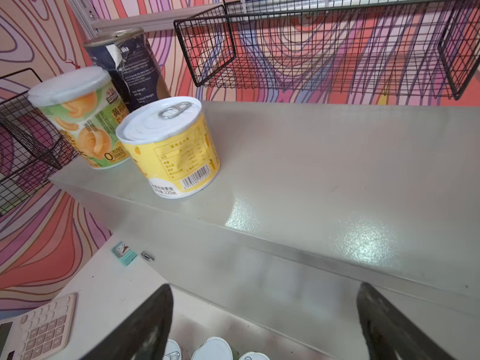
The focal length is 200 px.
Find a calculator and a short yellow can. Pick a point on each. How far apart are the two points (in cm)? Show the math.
Calculator: at (28, 336), depth ≈ 44.8 cm
Short yellow can: at (164, 135), depth ≈ 15.7 cm
Offset across the image ≈ 57.2 cm
Depth offset = 44.8 - 15.7 = 29.1 cm
Straight-line distance = √(offset across the image² + depth offset²) = √(57.2² + 29.1²) = 64.2 cm
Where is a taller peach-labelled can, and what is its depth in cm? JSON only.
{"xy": [78, 99], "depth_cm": 20.2}
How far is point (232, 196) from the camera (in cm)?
18.7
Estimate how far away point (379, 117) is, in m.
0.239
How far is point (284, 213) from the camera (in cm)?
16.5
